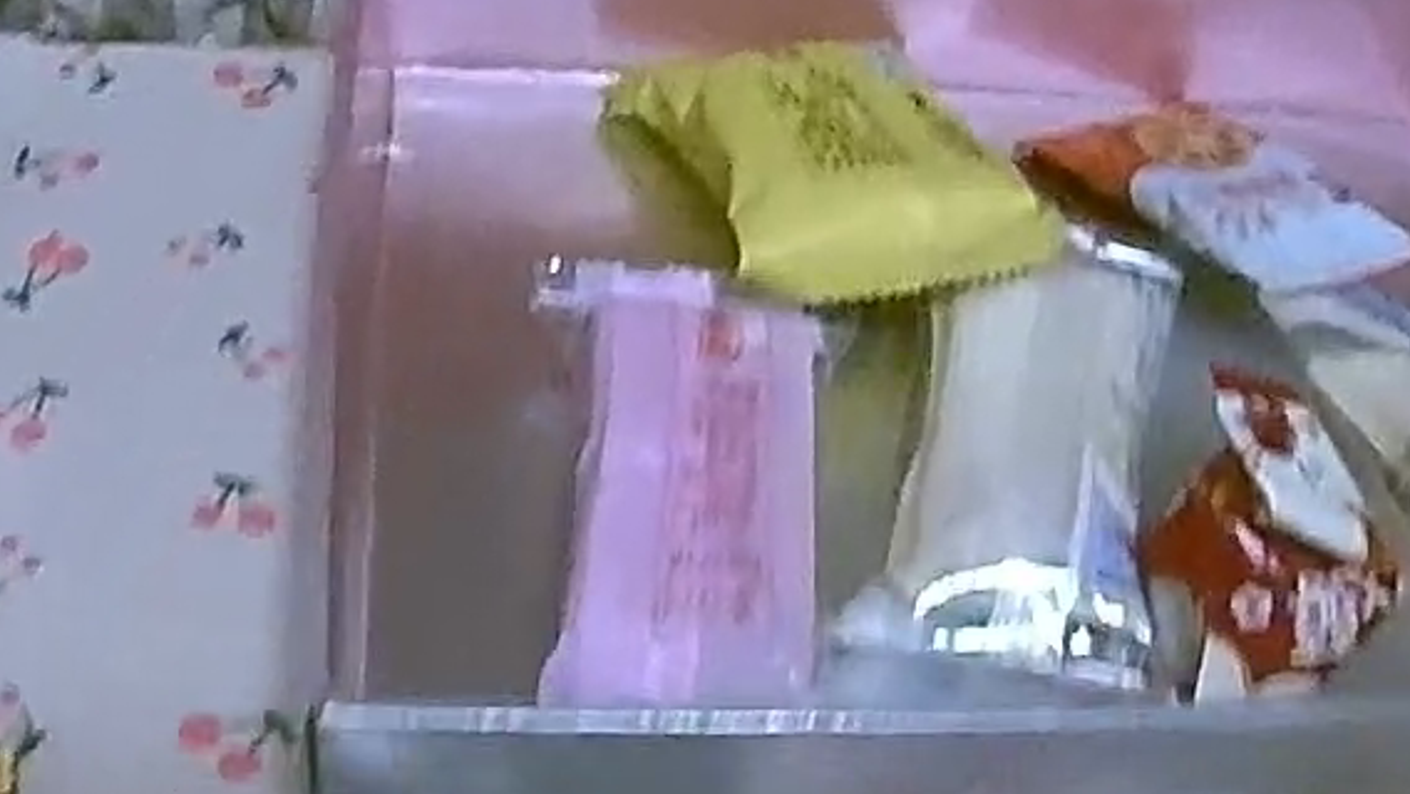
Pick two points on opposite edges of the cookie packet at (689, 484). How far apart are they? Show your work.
Actual size ≈ 3.6 cm
Opposite edges: (578, 484), (814, 486)
Apparent size = √((814 - 578)² + (486 - 484)²) = 236 px
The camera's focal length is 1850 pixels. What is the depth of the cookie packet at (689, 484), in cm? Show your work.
Distance = focal length × actual size / apparent size = 1850 × 3.6 / 236 = 28.2 cm
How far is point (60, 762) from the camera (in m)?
0.27
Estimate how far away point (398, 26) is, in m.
0.37
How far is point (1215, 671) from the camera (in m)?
0.26
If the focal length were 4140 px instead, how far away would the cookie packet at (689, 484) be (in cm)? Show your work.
Distance = focal length × actual size / apparent size = 4140 × 3.6 / 236 = 63.2 cm
